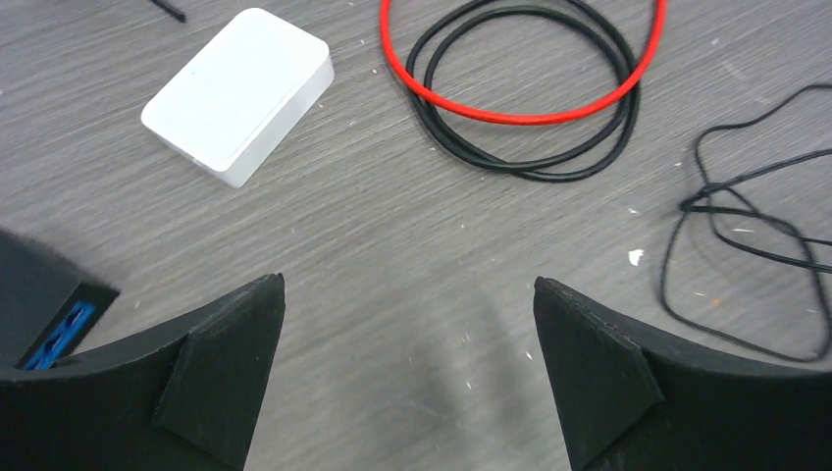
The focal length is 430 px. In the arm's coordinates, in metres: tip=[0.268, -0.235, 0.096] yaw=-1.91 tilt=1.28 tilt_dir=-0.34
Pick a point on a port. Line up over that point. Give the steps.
Port: pixel (69, 329)
Where the gripper would land: (411, 331)
Offset right in the image ≈ -0.172 m
Offset up in the image ≈ -0.001 m
Image right, in the arm's axes = (cos(yaw), sin(yaw)) = (cos(-1.91), sin(-1.91)) = (-0.333, -0.943)
Image up, in the arm's axes = (-sin(yaw), cos(yaw)) = (0.943, -0.333)
Move = offset right · image right + offset up · image up = -0.172 · (-0.333, -0.943) + (-0.001) · (0.943, -0.333) = (0.056, 0.163) m
New position = tip + move = (0.268, -0.235) + (0.056, 0.163) = (0.324, -0.072) m
Distance to move = √(0.056² + 0.163²) = 0.172 m
Lined up before the move (within 0.02 m)? 0.172 ≥ 0.02, so no
